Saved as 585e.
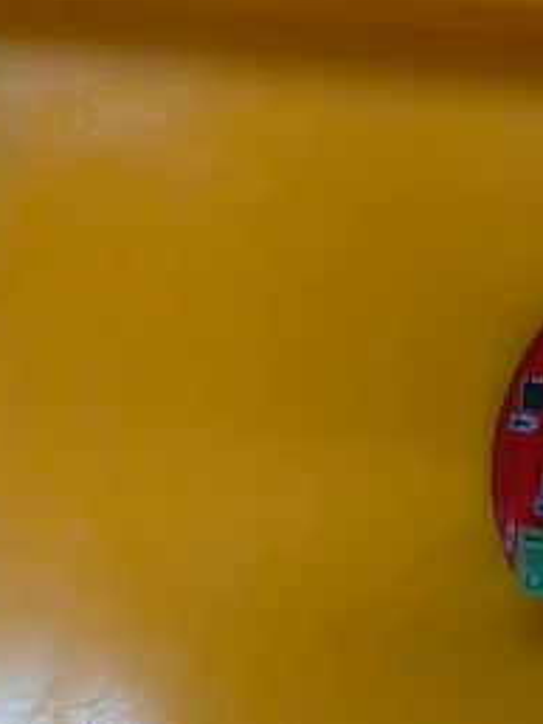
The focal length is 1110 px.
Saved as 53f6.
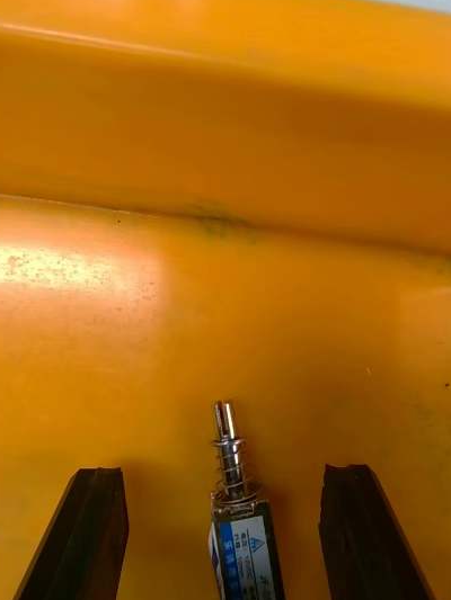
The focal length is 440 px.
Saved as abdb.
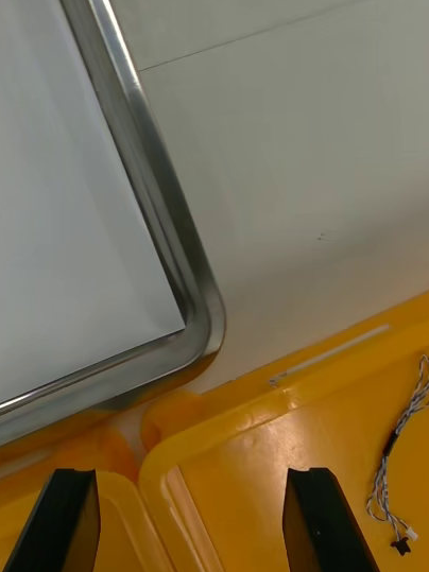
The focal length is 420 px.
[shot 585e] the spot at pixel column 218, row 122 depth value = 20.5cm
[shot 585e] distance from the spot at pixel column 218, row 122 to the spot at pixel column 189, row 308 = 3.5cm
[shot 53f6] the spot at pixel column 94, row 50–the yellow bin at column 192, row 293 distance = 7.1cm
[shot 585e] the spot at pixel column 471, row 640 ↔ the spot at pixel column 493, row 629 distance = 0.5cm
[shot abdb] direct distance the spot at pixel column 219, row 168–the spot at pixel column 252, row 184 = 2.5cm
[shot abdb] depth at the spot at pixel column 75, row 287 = 26.0cm
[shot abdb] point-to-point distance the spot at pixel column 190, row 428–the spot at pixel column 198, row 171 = 15.7cm
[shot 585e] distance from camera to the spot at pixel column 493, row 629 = 23.6cm
